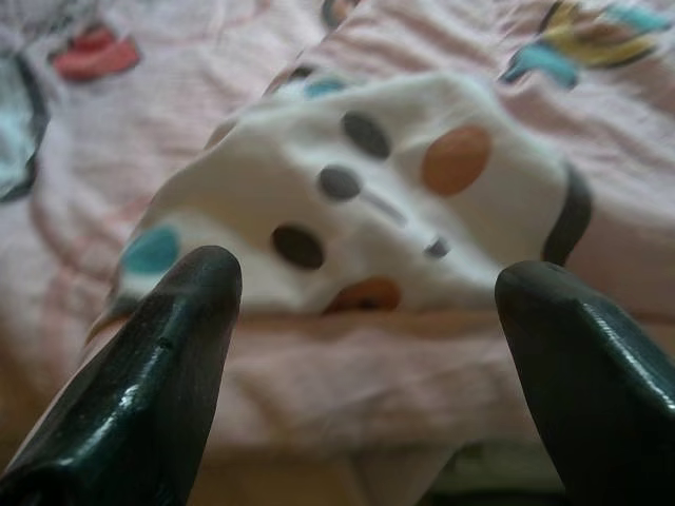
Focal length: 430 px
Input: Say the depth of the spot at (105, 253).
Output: Looks like 8.4 inches.
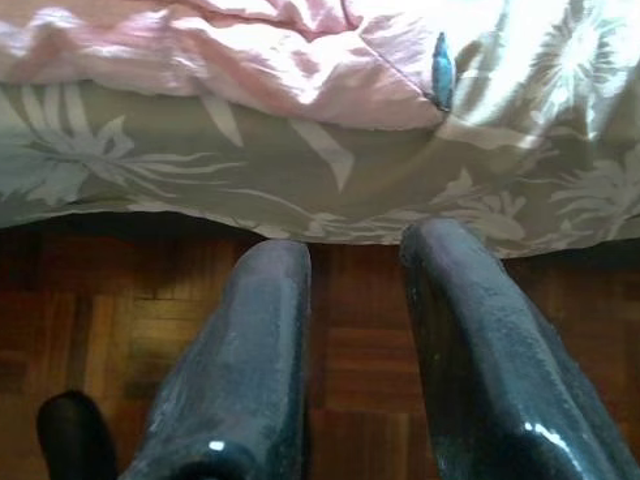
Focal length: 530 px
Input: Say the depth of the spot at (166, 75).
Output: Looks like 11.4 inches.
